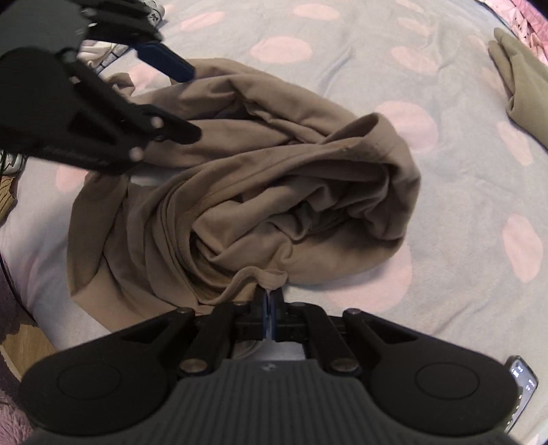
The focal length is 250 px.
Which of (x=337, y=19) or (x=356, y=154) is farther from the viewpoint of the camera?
(x=337, y=19)

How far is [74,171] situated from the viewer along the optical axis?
0.229 m

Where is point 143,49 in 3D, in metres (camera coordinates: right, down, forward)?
(-0.076, -0.108, 0.112)

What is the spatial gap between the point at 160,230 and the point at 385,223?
0.411ft

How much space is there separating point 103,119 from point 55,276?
21.2 centimetres

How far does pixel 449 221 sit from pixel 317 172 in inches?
5.61

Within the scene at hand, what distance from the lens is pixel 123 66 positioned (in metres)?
0.278

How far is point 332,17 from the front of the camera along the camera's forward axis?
283mm

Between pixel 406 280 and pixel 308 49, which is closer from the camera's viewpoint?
pixel 406 280

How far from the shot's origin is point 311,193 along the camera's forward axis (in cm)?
12.7

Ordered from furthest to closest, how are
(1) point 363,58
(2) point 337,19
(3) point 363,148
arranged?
1. (2) point 337,19
2. (1) point 363,58
3. (3) point 363,148

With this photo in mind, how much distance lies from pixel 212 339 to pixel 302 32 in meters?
0.364

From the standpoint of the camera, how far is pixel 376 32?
0.268 meters

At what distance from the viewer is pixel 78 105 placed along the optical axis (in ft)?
0.220

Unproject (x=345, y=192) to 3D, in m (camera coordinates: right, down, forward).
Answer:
(0.038, -0.018, 0.123)

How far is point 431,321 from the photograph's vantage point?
0.503ft

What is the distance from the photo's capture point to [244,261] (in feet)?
0.464

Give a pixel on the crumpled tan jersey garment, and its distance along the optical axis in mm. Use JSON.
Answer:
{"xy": [239, 191], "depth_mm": 137}
